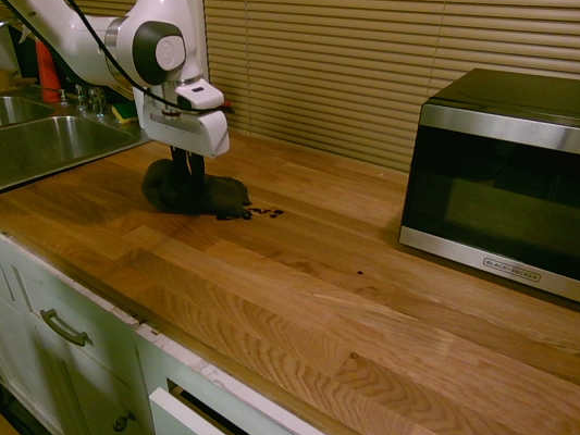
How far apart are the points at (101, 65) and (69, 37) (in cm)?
6.0
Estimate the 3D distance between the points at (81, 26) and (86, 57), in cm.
4.4
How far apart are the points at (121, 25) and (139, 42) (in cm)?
3.8
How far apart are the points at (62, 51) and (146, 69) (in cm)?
12.6
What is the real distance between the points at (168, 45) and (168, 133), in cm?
19.2
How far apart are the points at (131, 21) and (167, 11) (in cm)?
7.0
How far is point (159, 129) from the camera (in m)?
0.79
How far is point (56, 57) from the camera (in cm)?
61.3
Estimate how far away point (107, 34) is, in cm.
58.1
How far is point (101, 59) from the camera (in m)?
0.59
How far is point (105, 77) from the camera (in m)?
0.62
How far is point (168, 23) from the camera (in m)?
0.61
